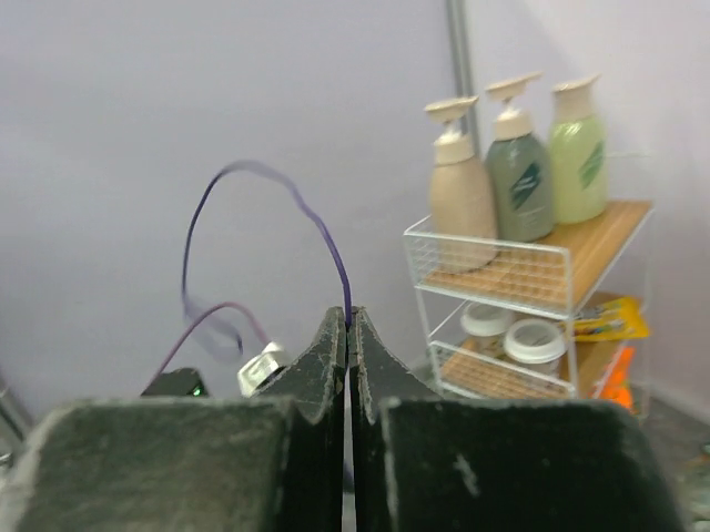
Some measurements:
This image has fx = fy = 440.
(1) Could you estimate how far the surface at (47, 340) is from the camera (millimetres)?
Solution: 714 millimetres
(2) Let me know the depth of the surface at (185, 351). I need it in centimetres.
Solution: 82.2 centimetres
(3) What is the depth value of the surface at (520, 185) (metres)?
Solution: 0.536 metres
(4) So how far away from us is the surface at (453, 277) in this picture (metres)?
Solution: 0.547 metres
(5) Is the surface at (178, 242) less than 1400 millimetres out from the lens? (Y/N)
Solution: Y
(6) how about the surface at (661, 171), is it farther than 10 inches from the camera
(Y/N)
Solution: Y
